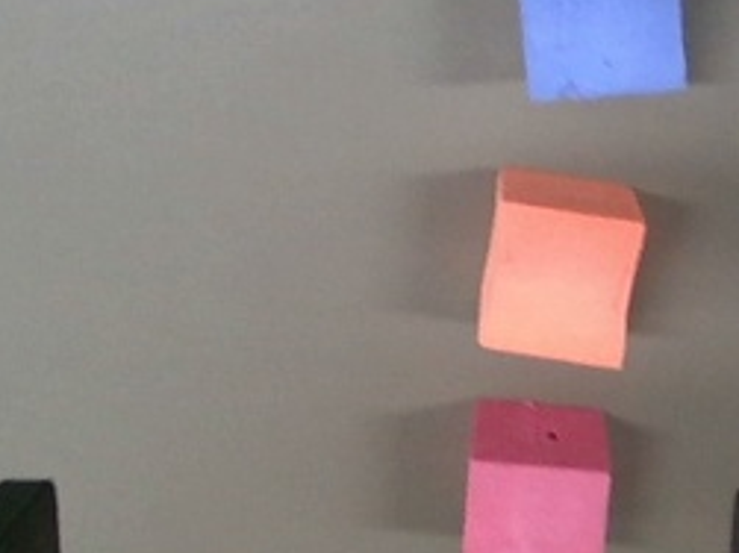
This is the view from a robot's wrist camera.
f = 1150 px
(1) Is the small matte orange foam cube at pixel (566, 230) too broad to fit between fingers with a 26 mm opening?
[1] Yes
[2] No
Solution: [1] Yes
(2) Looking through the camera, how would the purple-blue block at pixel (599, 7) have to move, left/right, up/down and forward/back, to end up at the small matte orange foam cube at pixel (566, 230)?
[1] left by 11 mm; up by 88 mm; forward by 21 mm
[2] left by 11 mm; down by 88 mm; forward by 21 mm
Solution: [2] left by 11 mm; down by 88 mm; forward by 21 mm
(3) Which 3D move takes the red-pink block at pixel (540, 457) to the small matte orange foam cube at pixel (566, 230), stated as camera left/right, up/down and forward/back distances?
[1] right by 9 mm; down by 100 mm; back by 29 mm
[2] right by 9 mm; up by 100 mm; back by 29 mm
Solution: [2] right by 9 mm; up by 100 mm; back by 29 mm
